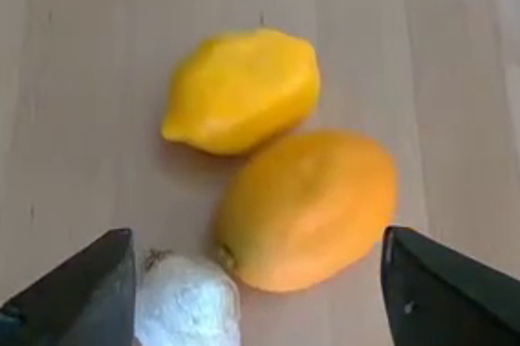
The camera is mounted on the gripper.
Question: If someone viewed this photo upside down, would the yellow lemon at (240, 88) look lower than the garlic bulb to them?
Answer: yes

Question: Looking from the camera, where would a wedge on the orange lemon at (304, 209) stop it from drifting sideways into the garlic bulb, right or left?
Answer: left

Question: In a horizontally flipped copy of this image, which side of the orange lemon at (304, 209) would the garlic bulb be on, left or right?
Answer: right

